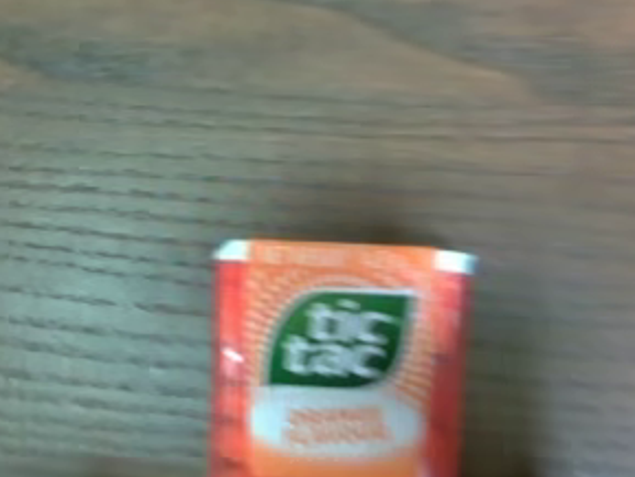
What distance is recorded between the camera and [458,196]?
0.12 meters

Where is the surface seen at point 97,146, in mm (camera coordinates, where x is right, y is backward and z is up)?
(-38, -121, 16)

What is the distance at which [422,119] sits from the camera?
0.12 meters

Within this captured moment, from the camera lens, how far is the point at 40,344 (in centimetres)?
11.7

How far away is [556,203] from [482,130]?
1.7 cm

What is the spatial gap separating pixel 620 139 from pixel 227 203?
67 millimetres

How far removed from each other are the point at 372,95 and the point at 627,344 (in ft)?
0.20

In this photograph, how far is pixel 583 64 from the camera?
125 millimetres

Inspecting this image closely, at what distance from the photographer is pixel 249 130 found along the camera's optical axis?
122mm

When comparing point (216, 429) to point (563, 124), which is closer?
point (216, 429)

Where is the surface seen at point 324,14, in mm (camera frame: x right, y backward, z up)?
(1, -125, 38)

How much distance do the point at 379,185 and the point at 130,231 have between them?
43 mm

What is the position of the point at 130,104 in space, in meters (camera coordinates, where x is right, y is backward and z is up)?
(-0.032, -0.122, 0.023)

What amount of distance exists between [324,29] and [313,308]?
5.0 cm

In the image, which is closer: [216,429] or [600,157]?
[216,429]

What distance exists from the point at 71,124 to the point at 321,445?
0.224 feet

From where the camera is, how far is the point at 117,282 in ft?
0.39

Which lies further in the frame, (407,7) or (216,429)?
(407,7)

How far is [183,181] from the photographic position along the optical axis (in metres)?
0.12

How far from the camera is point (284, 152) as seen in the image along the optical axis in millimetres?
122

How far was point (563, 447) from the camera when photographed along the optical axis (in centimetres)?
11.8
